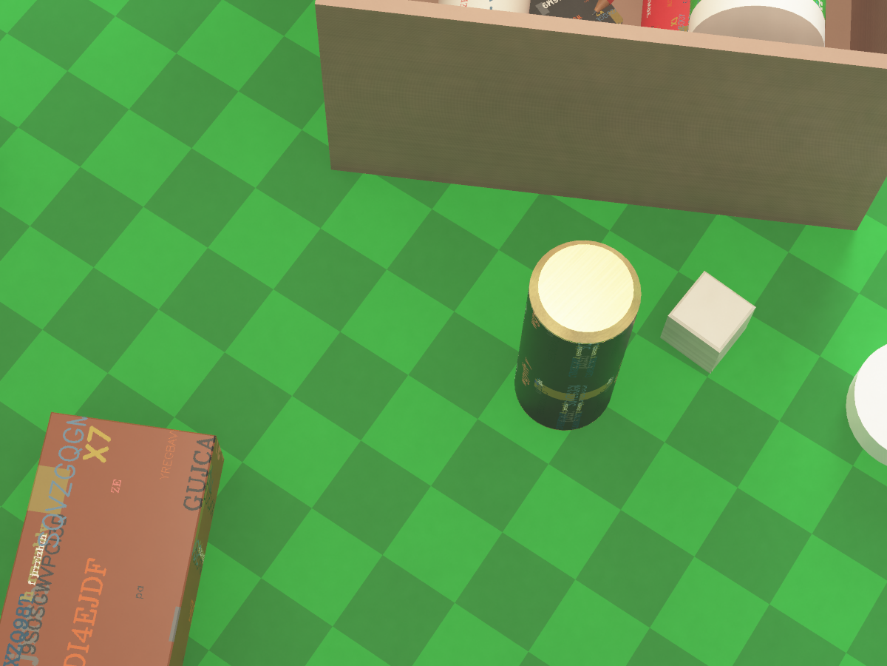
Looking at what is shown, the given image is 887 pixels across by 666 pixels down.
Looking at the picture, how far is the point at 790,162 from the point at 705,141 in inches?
1.90

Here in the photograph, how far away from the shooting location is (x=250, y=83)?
989mm

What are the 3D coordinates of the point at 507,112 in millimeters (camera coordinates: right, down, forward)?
(33, -115, 884)

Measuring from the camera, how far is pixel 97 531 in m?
0.84

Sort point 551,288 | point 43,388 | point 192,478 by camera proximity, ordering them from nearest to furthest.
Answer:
point 551,288 → point 192,478 → point 43,388

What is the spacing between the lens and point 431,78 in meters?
0.86

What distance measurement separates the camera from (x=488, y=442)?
90.9cm

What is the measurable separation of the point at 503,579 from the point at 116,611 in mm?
198

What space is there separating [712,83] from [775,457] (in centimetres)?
20.8

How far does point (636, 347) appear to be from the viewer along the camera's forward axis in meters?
0.93

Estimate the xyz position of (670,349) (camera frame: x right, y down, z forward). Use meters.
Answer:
(0.124, 0.009, 0.930)

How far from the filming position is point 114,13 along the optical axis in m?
1.00

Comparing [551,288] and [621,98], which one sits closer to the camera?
[551,288]

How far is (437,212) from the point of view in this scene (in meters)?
0.96

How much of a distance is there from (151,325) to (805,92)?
36.9 cm

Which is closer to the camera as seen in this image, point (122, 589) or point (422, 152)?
point (122, 589)

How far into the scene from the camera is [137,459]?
85.9cm
